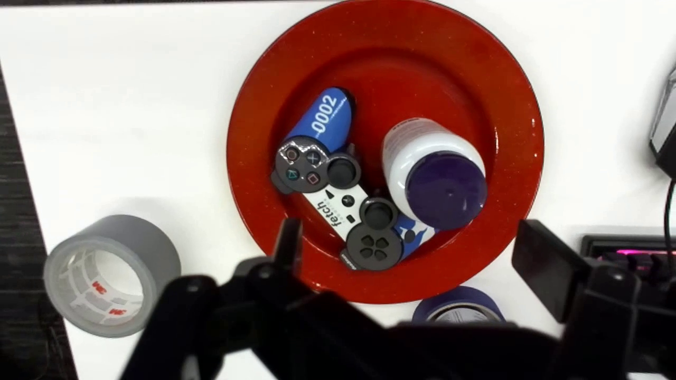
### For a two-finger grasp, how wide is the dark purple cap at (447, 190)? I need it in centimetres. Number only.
4.7

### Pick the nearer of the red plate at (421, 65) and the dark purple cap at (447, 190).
dark purple cap

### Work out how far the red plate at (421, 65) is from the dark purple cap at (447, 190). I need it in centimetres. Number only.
13.4

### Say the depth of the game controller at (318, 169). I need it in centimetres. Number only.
30.1

